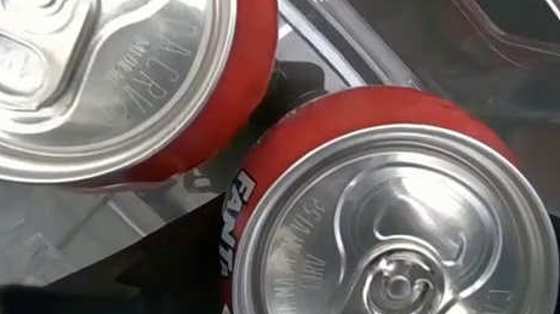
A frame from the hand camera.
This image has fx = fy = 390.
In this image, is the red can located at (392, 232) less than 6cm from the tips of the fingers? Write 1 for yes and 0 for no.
1
